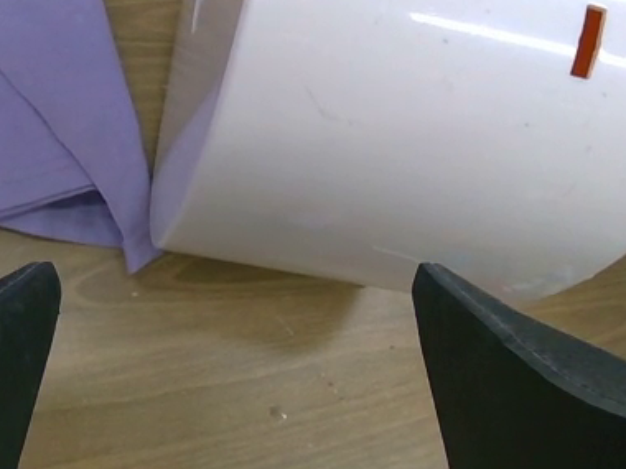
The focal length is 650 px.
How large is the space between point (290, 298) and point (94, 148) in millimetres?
151

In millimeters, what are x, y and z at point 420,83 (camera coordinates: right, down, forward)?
(33, -46, 197)

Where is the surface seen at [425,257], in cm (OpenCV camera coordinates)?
(4.4, 0.9, 26.2)

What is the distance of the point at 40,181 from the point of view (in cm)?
32.9

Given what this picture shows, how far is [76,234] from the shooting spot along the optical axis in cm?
35.9

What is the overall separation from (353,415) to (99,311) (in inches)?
6.56

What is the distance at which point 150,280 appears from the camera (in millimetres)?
376

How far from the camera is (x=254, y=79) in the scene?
18.8cm

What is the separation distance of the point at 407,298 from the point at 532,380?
352mm

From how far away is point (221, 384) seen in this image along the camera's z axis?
0.38m

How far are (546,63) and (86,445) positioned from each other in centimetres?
29.2

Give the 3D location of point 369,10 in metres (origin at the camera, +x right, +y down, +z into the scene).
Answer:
(0.016, -0.065, 0.185)

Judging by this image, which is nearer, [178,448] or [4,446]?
[4,446]

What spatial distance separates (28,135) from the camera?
330 mm

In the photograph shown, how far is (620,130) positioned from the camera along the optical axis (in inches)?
8.58

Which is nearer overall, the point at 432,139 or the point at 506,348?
the point at 506,348

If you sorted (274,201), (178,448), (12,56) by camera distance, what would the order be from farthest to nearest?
(178,448) → (12,56) → (274,201)

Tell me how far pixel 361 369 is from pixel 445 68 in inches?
10.16

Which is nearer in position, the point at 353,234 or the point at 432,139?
the point at 432,139

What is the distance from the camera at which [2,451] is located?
11.7 centimetres

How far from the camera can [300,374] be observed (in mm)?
399

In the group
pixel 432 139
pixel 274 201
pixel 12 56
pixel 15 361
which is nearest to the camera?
pixel 15 361

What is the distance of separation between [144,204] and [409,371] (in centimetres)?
20.1
